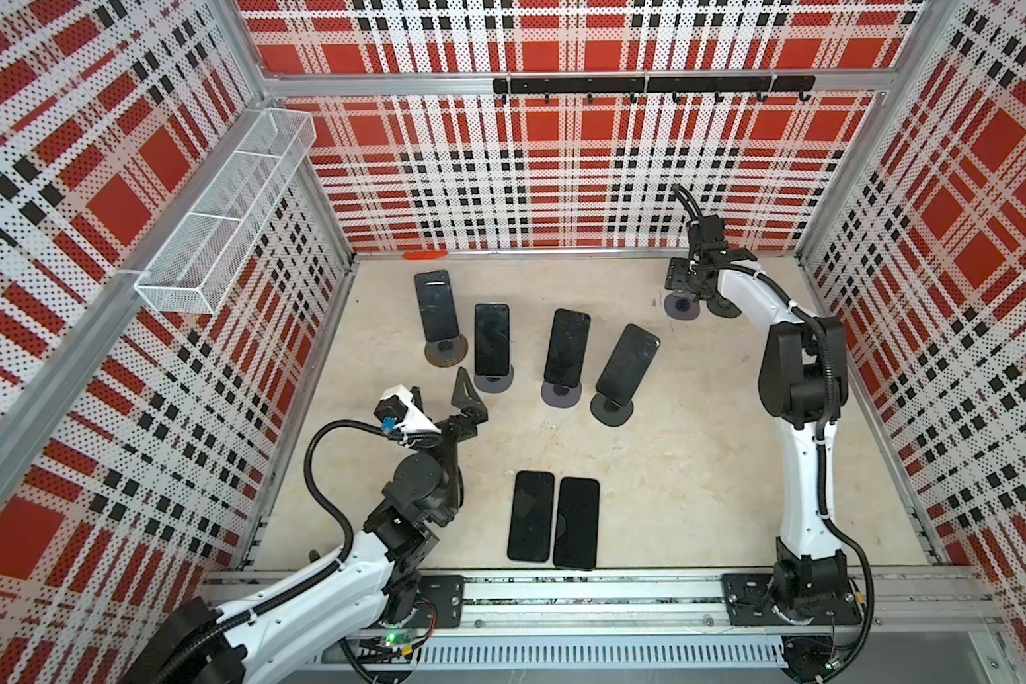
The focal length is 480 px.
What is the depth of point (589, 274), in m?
1.220
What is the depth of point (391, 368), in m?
1.030
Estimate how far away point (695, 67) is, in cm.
91.2
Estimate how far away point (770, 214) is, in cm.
119.2
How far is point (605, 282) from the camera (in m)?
1.185
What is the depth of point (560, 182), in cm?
113.1
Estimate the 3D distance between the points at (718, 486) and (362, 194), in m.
0.985
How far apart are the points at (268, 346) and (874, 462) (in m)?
1.199
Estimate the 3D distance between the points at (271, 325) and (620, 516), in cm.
76.3
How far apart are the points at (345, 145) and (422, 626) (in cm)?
90.8
